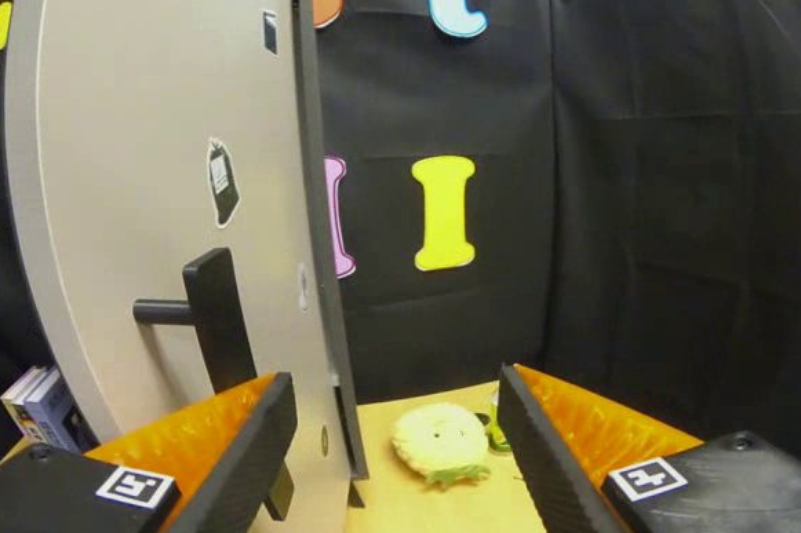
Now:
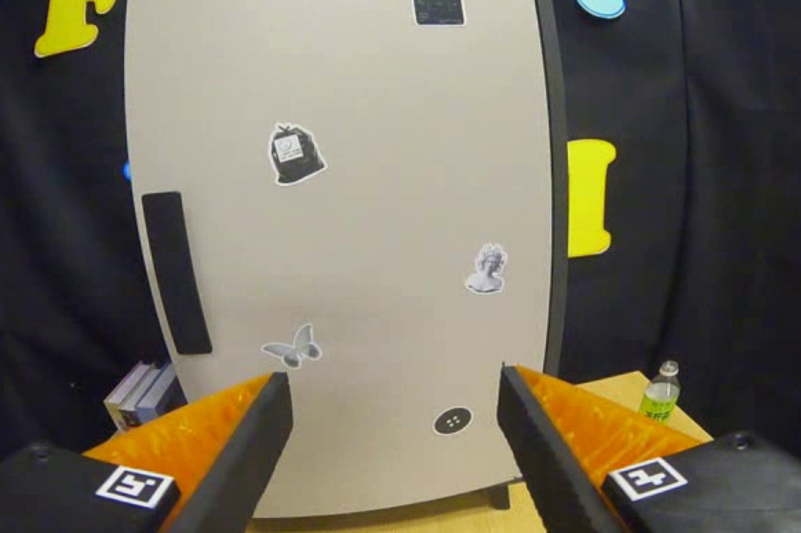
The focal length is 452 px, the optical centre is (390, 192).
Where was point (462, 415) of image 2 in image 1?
hidden
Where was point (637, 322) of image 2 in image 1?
[516, 331]
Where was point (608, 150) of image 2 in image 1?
[466, 166]
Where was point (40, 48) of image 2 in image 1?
out of view
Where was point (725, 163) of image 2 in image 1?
[592, 173]
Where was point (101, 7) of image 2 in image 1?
out of view
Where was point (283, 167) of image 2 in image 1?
moved
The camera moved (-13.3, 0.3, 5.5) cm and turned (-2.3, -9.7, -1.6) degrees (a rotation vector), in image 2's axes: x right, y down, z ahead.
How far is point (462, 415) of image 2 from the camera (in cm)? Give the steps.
Match in image 1: hidden, so can't triangulate
Depth by eye: about 35.2 cm
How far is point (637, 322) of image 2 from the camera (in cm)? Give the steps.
Match in image 1: (516, 331)
Lens distortion: too large to triangulate
Depth by eye: about 94.0 cm
